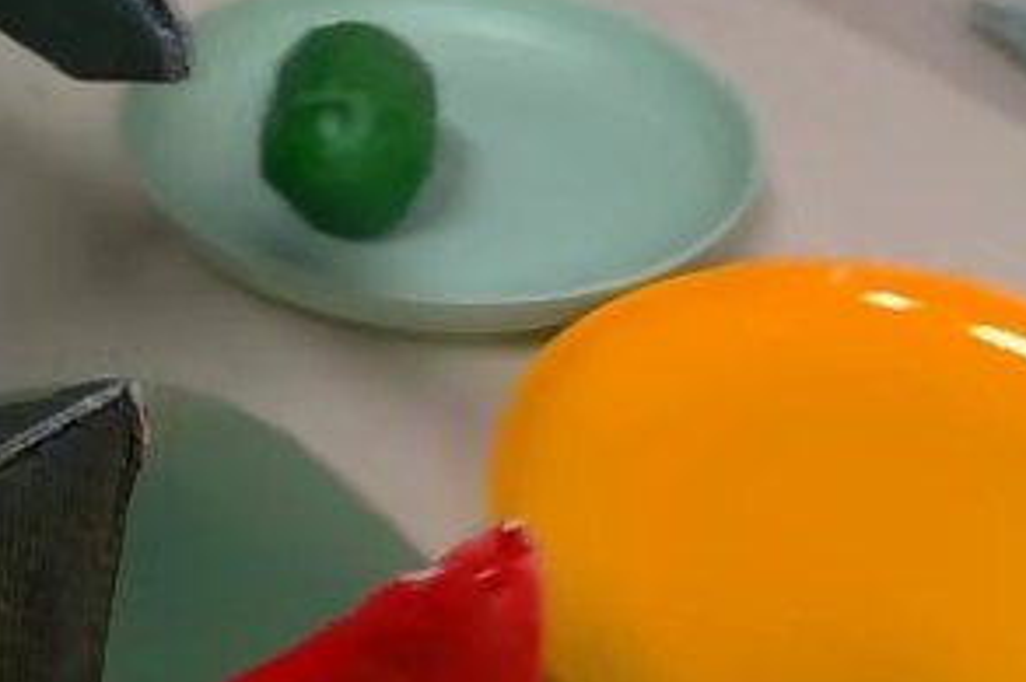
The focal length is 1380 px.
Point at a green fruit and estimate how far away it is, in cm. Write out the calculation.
Pixel: (348, 134)
Edge pixels: (272, 103), (432, 156)
Span in the image = sqrt((432 - 272)^2 + (156 - 103)^2) = 169 px
Actual span: about 4.9 cm
Distance from the camera = focal length * actual span / span in the image = 1380 * 4.9 / 169 = 40.0 cm
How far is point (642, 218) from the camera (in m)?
0.440
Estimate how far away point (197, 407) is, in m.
0.346
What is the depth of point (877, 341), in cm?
38.7
